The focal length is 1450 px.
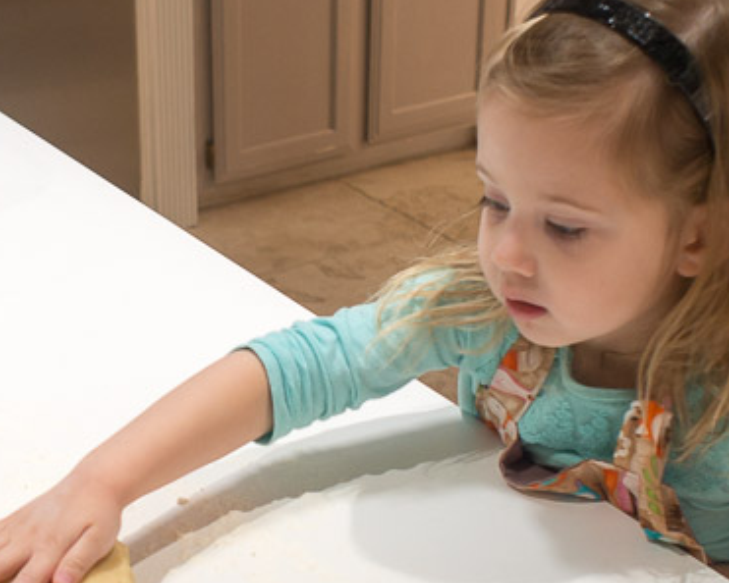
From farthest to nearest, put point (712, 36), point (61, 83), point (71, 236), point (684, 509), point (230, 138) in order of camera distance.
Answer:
point (230, 138) > point (61, 83) > point (71, 236) > point (684, 509) > point (712, 36)

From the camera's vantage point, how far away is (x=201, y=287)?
3.84ft

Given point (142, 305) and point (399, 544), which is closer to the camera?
point (399, 544)

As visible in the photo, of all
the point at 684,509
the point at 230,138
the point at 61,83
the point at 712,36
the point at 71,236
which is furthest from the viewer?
the point at 230,138

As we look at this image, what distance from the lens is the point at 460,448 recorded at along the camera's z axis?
0.98 metres

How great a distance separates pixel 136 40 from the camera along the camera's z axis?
2720mm

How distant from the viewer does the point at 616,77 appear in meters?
0.84

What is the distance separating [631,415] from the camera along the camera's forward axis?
917 mm

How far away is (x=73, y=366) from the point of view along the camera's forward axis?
1053 millimetres

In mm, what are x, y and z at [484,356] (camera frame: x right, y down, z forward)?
(82, 45, 1000)

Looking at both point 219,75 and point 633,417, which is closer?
point 633,417

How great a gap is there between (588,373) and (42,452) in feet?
1.22

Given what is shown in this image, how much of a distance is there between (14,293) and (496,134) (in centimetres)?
47

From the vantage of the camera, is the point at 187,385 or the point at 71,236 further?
the point at 71,236

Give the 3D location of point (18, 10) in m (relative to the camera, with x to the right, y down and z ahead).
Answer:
(-0.59, -0.48, 2.46)

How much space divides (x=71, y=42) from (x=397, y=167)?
1080 millimetres

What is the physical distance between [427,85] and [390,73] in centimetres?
12

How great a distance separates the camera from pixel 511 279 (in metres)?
0.88

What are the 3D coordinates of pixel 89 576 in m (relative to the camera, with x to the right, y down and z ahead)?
(-0.15, 0.16, 0.80)

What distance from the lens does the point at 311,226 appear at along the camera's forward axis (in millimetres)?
3171

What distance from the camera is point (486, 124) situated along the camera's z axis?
87 cm

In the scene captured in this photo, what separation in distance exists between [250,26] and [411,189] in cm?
57

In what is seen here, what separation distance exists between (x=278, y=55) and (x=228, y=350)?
2.09 metres
